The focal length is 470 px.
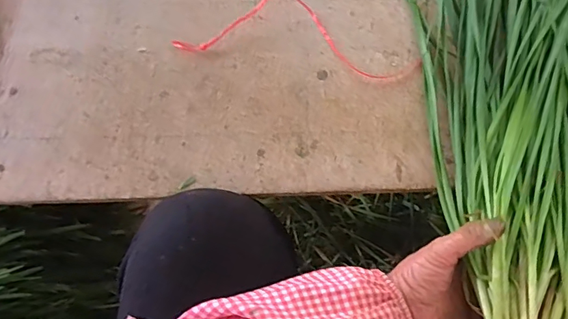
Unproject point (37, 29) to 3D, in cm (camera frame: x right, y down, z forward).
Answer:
(-24.0, -13.0, 52.8)

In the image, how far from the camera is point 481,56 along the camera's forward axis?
0.42m

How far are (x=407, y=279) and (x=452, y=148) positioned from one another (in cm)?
12.7

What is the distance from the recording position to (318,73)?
467mm

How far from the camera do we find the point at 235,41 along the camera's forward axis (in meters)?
0.49

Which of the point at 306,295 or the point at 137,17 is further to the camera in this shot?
the point at 137,17

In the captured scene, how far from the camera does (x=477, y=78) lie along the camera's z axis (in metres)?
0.41

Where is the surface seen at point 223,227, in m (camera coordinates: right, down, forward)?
(-0.045, 0.054, 0.385)

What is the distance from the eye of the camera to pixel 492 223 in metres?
0.32

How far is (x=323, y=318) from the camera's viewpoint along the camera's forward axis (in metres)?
0.32

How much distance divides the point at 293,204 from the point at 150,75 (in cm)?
38.7

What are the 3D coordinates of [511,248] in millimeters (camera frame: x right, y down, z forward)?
(177, 70, 338)

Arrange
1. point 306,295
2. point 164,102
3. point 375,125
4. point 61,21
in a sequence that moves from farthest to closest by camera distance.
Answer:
1. point 61,21
2. point 164,102
3. point 375,125
4. point 306,295

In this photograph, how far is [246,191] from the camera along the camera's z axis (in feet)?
1.45

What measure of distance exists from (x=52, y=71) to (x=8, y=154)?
0.300ft

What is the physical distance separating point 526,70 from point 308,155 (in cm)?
21.1

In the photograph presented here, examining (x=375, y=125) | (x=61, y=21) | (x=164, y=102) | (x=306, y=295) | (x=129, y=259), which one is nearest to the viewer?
(x=306, y=295)

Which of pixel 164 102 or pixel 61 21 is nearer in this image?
pixel 164 102

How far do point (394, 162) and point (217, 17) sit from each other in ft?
0.79

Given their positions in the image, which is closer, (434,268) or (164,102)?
(434,268)

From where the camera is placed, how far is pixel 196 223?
1.220ft

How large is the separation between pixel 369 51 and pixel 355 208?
31.2cm

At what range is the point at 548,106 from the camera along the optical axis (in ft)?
1.19
